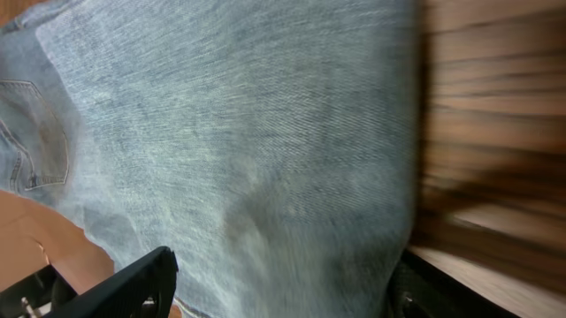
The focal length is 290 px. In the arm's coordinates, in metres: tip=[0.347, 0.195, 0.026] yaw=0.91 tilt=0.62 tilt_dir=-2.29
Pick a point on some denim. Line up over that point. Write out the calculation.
Denim: pixel (209, 116)
Where the gripper would land: (294, 248)
Gap right in the image ≈ -0.043 m
Gap up in the image ≈ 0.040 m
Image right, in the arm's axes = (cos(yaw), sin(yaw)) = (cos(0.91), sin(0.91)) = (0.614, 0.790)
Image up, in the arm's axes = (-sin(yaw), cos(yaw)) = (-0.790, 0.614)
Move = gap right * image right + gap up * image up = -0.043 * (0.614, 0.790) + 0.040 * (-0.790, 0.614) = (-0.058, -0.009) m
New position = tip + move = (0.347, 0.195) + (-0.058, -0.009) = (0.289, 0.186) m
Distance to move = sqrt((-0.058)^2 + (-0.009)^2) = 0.059 m
Lined up before moving (within 0.02 m)? 0.059 >= 0.02, so no
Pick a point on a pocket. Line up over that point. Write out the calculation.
Pocket: pixel (30, 126)
Where the gripper would land: (294, 248)
Gap right in the image ≈ -0.391 m
Gap up in the image ≈ -0.028 m (as if seen from straight overhead; perspective puts the point's pixel above the landing spot)
Image right, in the arm's axes = (cos(yaw), sin(yaw)) = (cos(0.91), sin(0.91)) = (0.614, 0.790)
Image up, in the arm's axes = (-sin(yaw), cos(yaw)) = (-0.790, 0.614)
Move = gap right * image right + gap up * image up = -0.391 * (0.614, 0.790) + (-0.028) * (-0.790, 0.614) = (-0.218, -0.326) m
New position = tip + move = (0.347, 0.195) + (-0.218, -0.326) = (0.129, -0.131) m
Distance to move = sqrt((-0.218)^2 + (-0.326)^2) = 0.392 m
Lined up before moving (within 0.02 m)? 0.392 >= 0.02, so no
